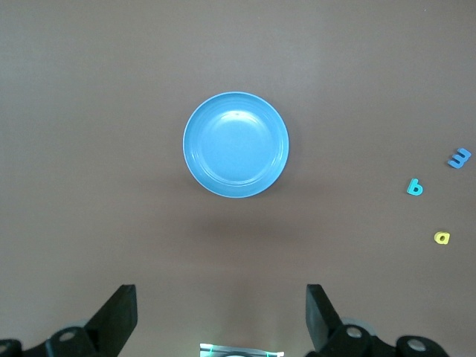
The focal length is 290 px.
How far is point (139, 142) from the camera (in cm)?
56.7
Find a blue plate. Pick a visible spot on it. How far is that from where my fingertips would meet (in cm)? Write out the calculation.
Where the fingertips would meet: at (222, 290), depth: about 16.4 cm
Blue plate: at (235, 135), depth: about 54.9 cm
Ahead = object depth - fingertip depth = 54.9 - 16.4 = 38.5 cm
Right of the fingertips: about 0.1 cm
Down from the fingertips: about -15.0 cm
Distance = sqrt(ahead^2 + right^2 + down^2) = sqrt(38.5^2 + 0.1^2 + (-15.0)^2) = 41.3 cm
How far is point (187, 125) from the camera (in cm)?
52.9
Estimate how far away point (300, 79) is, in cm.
52.8
